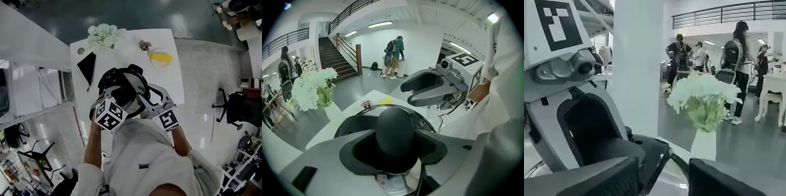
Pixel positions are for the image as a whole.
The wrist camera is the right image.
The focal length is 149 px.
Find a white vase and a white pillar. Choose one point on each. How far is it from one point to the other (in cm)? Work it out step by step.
White vase: pixel (703, 143), depth ≈ 36.7 cm
White pillar: pixel (639, 6), depth ≈ 84.0 cm
Offset across the image ≈ 68.3 cm
Depth offset = 84.0 − 36.7 = 47.3 cm
Straight-line distance = √(offset across the image² + depth offset²) = √(68.3² + 47.3²) = 83.1 cm
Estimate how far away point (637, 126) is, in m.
0.98
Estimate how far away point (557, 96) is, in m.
0.13
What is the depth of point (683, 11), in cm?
749.2
